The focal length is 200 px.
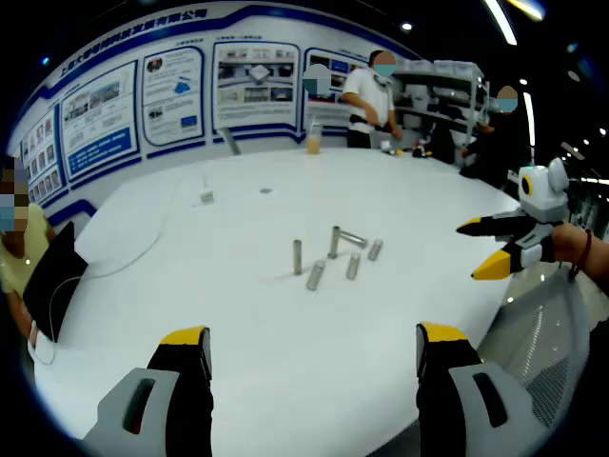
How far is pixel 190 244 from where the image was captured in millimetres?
351

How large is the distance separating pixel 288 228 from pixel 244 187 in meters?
0.28

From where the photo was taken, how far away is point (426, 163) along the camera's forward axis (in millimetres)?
1228

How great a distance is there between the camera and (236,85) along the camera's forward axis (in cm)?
157.7

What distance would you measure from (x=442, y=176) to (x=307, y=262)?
3.451ft

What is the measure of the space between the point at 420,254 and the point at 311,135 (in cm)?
85.1

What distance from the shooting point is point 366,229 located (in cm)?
42.0

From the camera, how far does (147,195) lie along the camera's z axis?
561 millimetres

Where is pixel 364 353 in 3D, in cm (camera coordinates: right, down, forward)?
(6.4, 13.9, 19.8)

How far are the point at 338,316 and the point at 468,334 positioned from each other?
0.20 meters

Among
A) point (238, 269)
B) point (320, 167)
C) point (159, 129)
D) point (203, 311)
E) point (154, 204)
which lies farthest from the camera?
point (159, 129)

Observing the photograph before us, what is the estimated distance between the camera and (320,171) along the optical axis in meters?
0.76

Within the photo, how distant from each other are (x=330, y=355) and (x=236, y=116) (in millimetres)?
2250

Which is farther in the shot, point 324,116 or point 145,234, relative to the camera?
point 324,116

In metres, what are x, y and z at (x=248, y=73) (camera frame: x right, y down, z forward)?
(-0.634, -1.666, 1.552)

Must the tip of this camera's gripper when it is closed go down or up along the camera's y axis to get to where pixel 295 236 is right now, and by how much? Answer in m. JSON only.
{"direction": "up", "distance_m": 0.052}

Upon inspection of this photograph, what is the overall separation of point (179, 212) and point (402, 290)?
541 millimetres

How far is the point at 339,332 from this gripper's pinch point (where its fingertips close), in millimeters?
129

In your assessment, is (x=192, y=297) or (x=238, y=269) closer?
(x=192, y=297)

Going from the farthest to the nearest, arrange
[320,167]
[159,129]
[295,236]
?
[159,129] > [320,167] > [295,236]

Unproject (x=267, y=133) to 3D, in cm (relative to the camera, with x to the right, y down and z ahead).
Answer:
(-47.4, -113.0, 206.5)

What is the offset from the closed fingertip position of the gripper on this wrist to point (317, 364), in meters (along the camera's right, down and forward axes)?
(0.005, 0.085, 0.072)

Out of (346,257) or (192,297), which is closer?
(192,297)

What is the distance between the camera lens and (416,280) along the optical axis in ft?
0.97

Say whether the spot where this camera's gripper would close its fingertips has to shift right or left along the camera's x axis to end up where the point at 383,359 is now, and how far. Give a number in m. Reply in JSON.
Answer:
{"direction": "right", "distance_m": 0.082}

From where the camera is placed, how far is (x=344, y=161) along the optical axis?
0.95 m

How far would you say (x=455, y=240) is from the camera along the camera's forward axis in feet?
1.32
